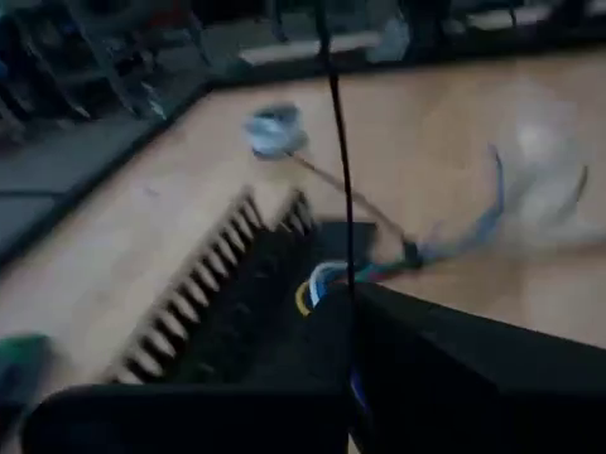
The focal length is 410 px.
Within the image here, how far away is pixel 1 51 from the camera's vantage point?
3279 mm

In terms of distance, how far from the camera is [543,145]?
345mm

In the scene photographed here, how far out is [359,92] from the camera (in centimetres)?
53.4

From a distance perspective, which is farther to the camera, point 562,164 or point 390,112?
point 390,112

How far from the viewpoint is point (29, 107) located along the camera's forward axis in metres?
3.60

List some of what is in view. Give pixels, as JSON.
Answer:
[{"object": "thin black strip", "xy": [344, 150]}]

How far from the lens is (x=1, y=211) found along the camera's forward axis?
261.0cm

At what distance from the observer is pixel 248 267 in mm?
259

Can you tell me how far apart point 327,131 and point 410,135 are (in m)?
0.10

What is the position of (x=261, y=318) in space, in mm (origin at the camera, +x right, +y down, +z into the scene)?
(-27, 60, 270)

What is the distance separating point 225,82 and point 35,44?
3332mm

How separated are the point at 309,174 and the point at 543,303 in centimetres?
24.3

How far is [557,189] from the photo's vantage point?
11.81 inches

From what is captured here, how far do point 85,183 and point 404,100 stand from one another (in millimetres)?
397

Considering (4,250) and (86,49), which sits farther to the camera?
(86,49)

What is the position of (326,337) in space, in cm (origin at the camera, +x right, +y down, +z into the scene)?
(0.4, 2.0, 7.4)

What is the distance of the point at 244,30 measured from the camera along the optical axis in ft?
13.56

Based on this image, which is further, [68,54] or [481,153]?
[68,54]
